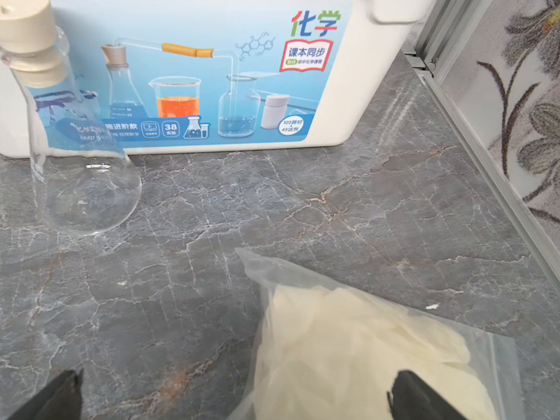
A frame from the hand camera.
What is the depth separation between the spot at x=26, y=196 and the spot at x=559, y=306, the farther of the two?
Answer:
1.9 inches.
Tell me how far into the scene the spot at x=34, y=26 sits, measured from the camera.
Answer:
4.5 inches.
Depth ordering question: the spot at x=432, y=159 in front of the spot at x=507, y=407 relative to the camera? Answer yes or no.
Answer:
No.
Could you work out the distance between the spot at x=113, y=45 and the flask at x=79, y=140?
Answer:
2.2 inches.
